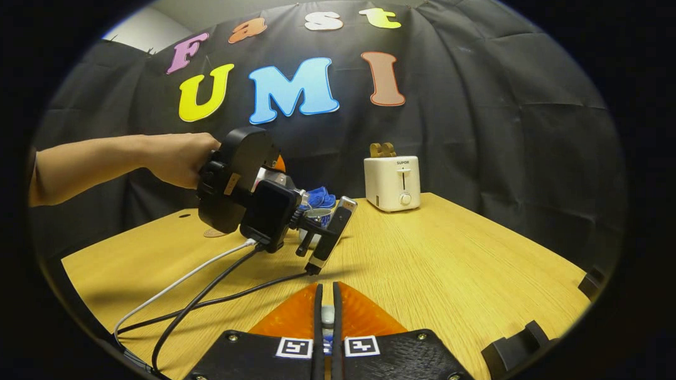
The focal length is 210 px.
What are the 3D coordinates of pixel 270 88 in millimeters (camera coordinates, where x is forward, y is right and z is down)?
(672, -262, -465)

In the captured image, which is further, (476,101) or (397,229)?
(476,101)

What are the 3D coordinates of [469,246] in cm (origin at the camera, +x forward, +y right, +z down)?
(27.9, 22.9, 10.6)

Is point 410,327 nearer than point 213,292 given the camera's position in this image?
Yes

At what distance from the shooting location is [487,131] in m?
0.540

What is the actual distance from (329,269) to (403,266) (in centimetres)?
10.9

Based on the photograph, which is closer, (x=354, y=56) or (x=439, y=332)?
(x=439, y=332)

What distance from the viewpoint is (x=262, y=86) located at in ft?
2.192

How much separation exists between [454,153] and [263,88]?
807 mm

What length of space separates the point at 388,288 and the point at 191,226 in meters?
0.625

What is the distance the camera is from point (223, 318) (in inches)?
6.01

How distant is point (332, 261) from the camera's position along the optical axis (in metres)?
0.298

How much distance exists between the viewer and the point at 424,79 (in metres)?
0.686

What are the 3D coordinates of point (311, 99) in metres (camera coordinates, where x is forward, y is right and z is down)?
(0.688, -0.095, -0.394)

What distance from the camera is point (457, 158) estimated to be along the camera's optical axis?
0.665 metres

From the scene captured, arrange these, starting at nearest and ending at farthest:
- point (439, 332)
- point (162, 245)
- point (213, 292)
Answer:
point (439, 332)
point (213, 292)
point (162, 245)

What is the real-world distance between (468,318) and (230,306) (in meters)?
0.268

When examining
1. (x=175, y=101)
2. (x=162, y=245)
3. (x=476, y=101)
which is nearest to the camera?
(x=162, y=245)

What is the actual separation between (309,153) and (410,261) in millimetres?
575

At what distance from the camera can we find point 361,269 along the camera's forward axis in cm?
26.5

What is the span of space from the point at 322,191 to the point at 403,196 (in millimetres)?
320

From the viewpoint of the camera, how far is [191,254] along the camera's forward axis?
31.8 cm

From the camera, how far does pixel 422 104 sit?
27.83 inches
